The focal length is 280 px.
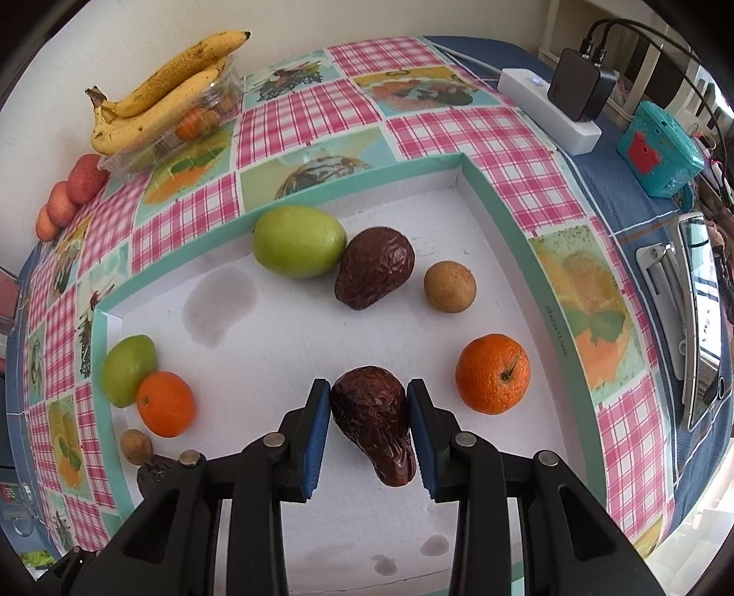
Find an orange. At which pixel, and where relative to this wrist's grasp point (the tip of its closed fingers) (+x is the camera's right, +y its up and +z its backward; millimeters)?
[493, 374], offset (52, 12, 22)

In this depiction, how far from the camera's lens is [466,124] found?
0.176m

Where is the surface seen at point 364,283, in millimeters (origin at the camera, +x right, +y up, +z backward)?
(-1, 15, -129)

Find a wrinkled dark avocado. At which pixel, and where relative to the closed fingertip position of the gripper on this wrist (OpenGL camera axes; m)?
[374, 424], offset (0.002, -0.006, 0.026)

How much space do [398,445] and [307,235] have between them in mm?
103

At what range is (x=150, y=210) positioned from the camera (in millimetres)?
193

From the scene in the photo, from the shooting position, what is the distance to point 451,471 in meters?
0.067

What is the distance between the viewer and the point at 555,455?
2.47 inches

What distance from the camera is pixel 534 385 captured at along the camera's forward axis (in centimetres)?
12.8

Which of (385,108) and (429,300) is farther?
(385,108)

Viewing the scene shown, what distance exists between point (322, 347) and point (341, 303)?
2.6cm

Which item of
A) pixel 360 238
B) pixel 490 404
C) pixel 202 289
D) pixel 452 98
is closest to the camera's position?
pixel 490 404

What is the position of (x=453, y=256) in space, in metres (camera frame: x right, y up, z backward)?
(0.050, 0.033, -0.153)

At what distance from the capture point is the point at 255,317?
0.156 m

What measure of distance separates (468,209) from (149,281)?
0.725 feet

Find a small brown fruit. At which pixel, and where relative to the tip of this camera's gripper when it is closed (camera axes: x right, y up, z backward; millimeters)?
(450, 287), offset (38, 50, 2)

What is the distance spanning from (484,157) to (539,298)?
0.380 feet

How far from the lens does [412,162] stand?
14.2 centimetres

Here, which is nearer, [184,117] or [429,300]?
[429,300]

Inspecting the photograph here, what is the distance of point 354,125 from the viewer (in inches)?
7.29
